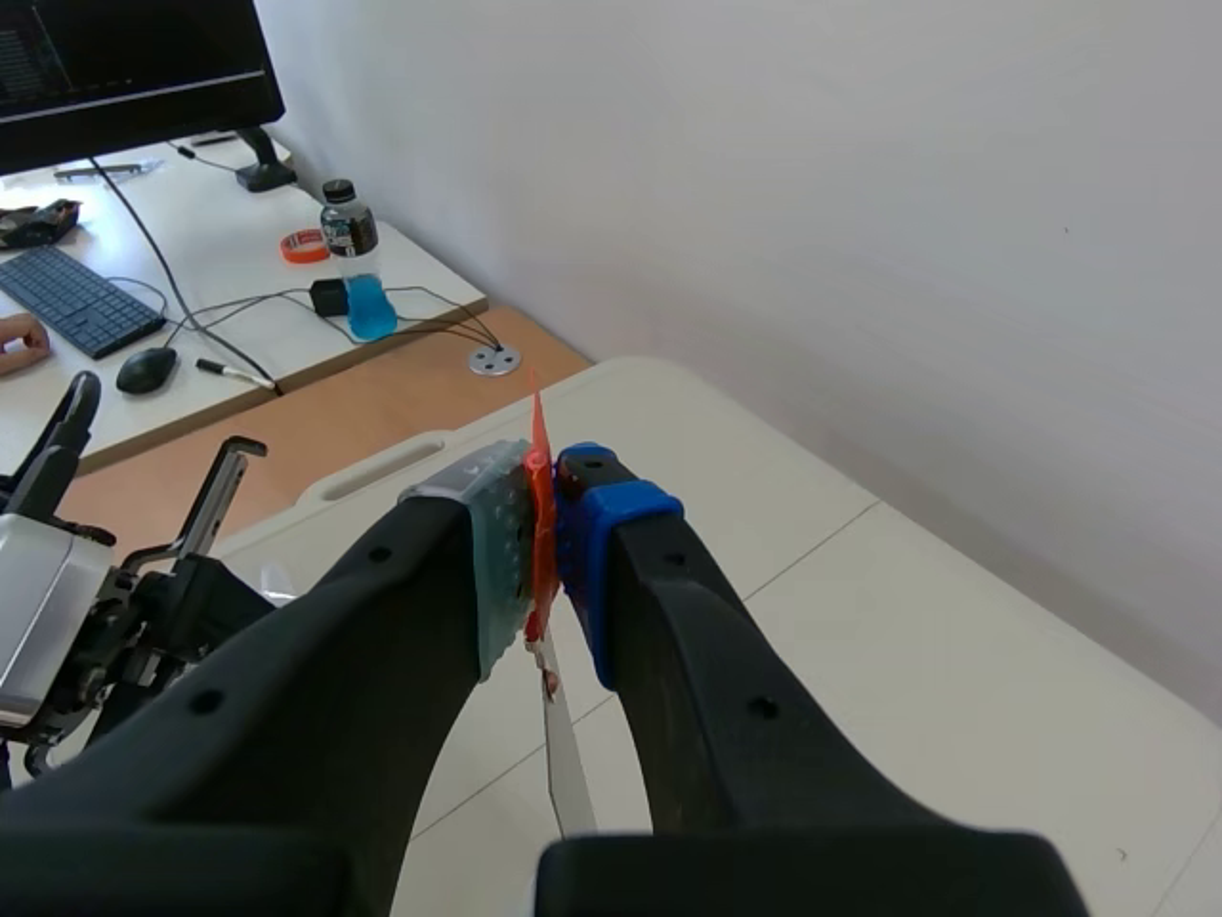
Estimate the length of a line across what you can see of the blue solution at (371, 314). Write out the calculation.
True size ≈ 9.0 cm
Endpoints: (368, 276), (374, 339)
Size in pixels = sqrt((374 - 368)^2 + (339 - 276)^2) = 63 px
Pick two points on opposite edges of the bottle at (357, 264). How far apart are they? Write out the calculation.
True size ≈ 22.6 cm
Endpoints: (337, 180), (376, 339)
Size in pixels = sqrt((376 - 337)^2 + (339 - 180)^2) = 164 px
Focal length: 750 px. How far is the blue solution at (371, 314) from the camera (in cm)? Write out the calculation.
Depth = focal length * true size / size in pixels = 750 * 9.0 / 63 = 107.1 cm
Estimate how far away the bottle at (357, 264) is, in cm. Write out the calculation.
Depth = focal length * true size / size in pixels = 750 * 22.6 / 164 = 103.4 cm
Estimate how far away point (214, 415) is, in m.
0.984
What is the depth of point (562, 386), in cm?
65.8
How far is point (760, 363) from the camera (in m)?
0.796
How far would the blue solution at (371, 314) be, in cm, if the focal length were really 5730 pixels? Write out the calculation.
Depth = focal length * true size / size in pixels = 5730 * 9.0 / 63 = 818.6 cm
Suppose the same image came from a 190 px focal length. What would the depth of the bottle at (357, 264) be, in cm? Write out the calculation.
Depth = focal length * true size / size in pixels = 190 * 22.6 / 164 = 26.2 cm
